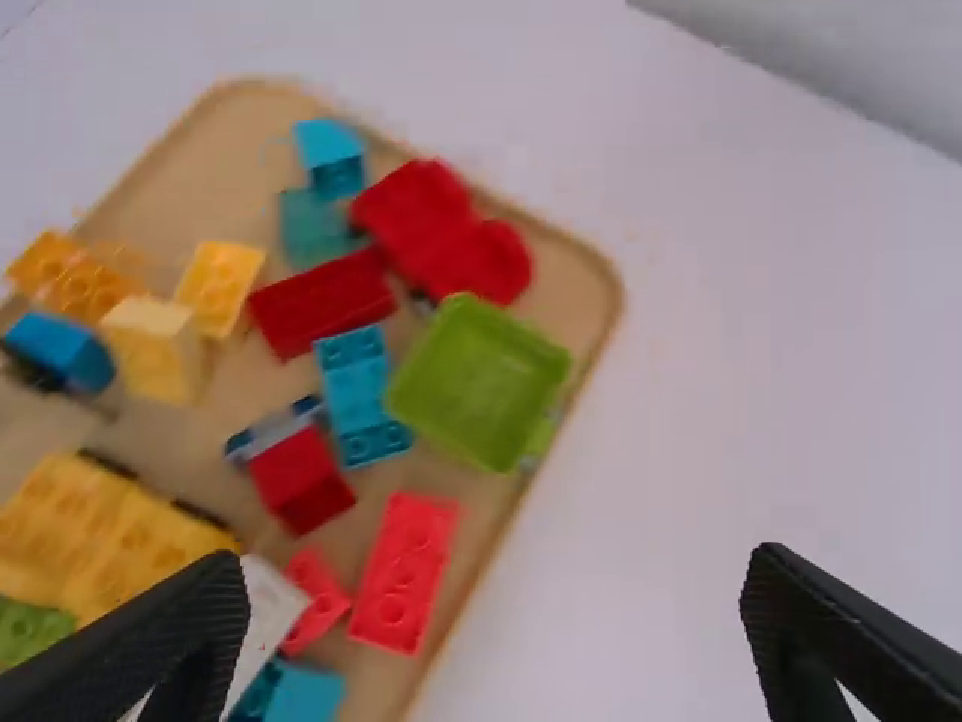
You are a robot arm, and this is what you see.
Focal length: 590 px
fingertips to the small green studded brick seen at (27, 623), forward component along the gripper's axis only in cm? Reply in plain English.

Roughly 9.5 cm.

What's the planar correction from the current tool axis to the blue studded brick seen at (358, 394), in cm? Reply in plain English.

Aligning the claw with the blue studded brick seen at (358, 394) in the gripper frame takes 6.4 cm left and 6.1 cm down.

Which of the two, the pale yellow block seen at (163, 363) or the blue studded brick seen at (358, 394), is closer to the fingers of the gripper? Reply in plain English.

Looks like the blue studded brick.

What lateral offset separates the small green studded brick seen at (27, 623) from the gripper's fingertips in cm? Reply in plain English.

It's 18.9 cm left.

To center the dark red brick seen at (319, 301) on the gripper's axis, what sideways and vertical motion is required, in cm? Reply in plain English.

In the tool frame, pointing the fingers straight at the dark red brick seen at (319, 301) calls for a shift of 8.6 cm left and 2.5 cm down.

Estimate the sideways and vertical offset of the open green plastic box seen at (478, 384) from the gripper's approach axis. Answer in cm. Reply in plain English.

It's 0.8 cm left and 5.7 cm down in the gripper's frame.

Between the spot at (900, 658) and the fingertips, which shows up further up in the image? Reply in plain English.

The fingertips are further up in the image.

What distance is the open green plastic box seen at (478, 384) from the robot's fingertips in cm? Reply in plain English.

About 18.4 cm straight-line.

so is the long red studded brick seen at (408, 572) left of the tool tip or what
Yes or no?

yes

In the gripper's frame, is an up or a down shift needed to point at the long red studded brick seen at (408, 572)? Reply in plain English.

You'd move down.

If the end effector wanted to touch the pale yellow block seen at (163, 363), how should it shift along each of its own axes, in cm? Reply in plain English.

In the end effector's frame, the offset from the fingertips to the pale yellow block seen at (163, 363) is 15.4 cm left, 4.5 cm down and 17.4 cm forward.

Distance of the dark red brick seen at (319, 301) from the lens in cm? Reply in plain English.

28.7 cm.

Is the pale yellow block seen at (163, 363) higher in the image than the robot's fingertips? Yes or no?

Yes.

